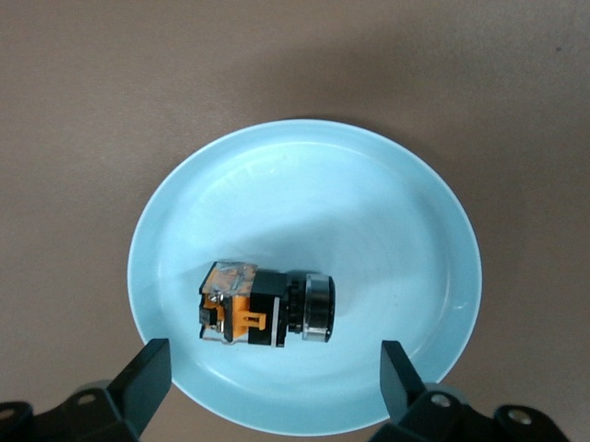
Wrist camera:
In camera coordinates, the blue plate located at (406, 230) has a depth of 18.7 cm.
Out of the orange switch located at (267, 308) and the spot at (478, 408), closest to the camera is the orange switch located at (267, 308).
The distance between the camera and the spot at (185, 316) comes out to 20.8 cm.
Looking through the camera, the spot at (275, 352) is about 21.7 cm away.
Seen from the camera, the spot at (448, 75) lies at a depth of 17.1 cm.
The camera sees the spot at (92, 217) at a depth of 19.8 cm.
Straight-line distance, the spot at (92, 217) to the blue plate located at (406, 230): 17.2 cm.
Going straight from the spot at (448, 75) to the orange switch located at (267, 308) covers 14.2 cm.
